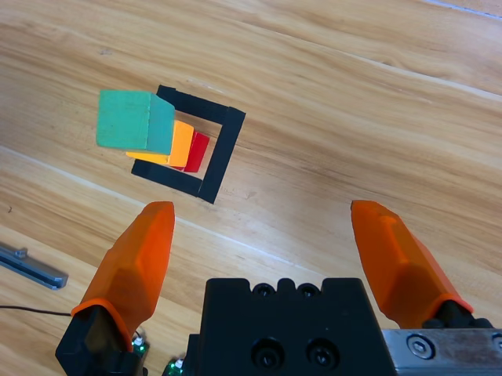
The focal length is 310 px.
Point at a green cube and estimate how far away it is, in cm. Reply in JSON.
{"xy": [135, 119], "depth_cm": 21.3}
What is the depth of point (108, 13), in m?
0.343
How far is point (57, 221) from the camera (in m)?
0.362
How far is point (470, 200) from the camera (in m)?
0.289
